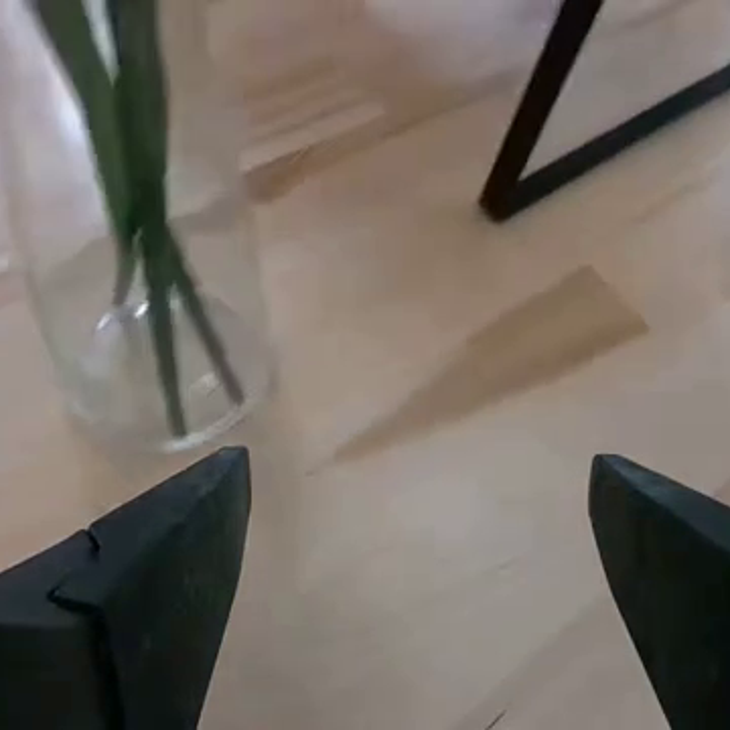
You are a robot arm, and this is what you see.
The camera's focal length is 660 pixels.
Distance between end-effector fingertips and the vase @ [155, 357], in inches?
4
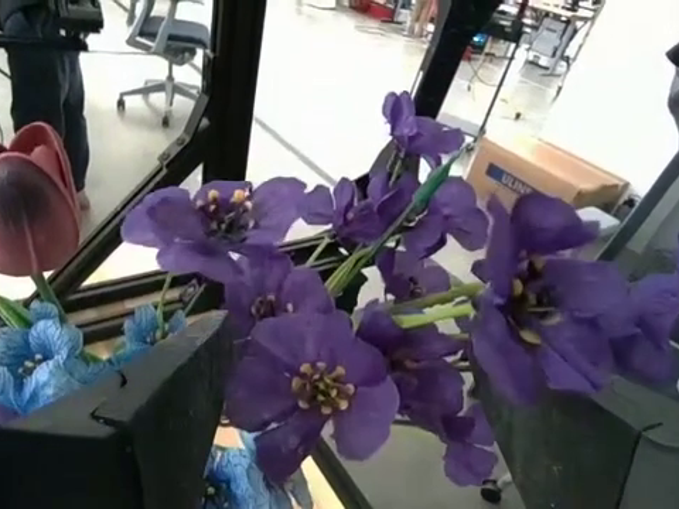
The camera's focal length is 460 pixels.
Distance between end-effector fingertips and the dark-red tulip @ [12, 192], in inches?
4
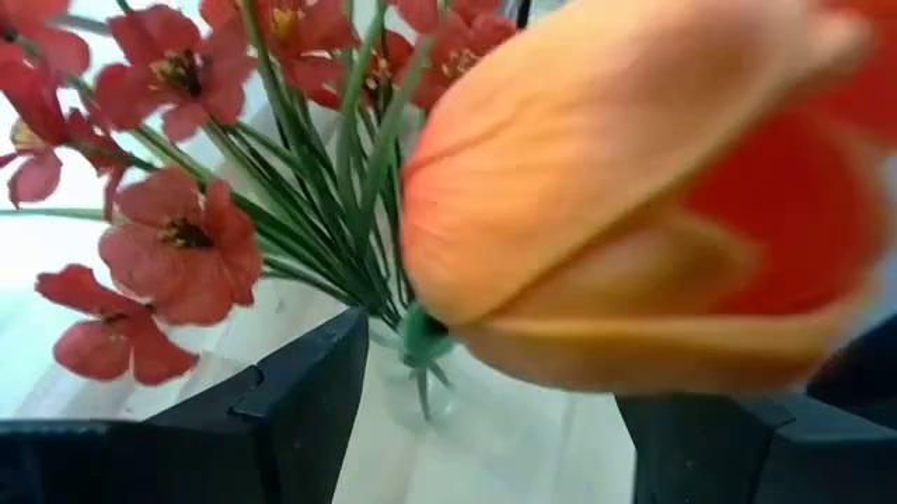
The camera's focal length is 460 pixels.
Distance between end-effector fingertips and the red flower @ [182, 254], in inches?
3
